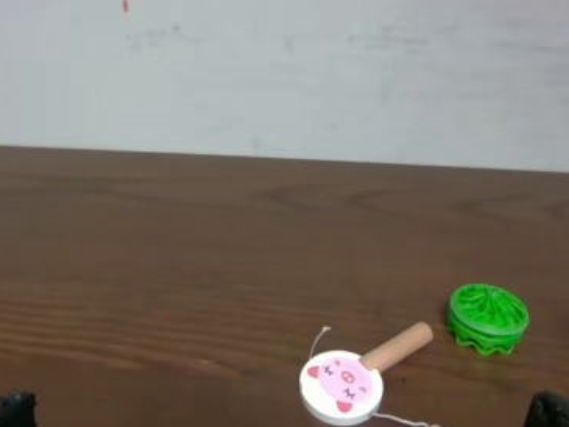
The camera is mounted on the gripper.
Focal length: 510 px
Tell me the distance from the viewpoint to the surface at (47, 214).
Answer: Depth: 48.2 cm.
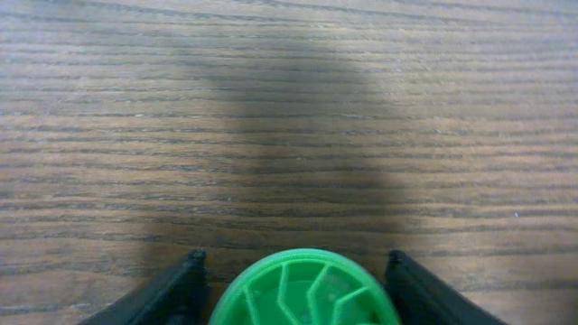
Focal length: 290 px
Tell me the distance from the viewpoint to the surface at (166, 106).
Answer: Depth: 12.2 cm.
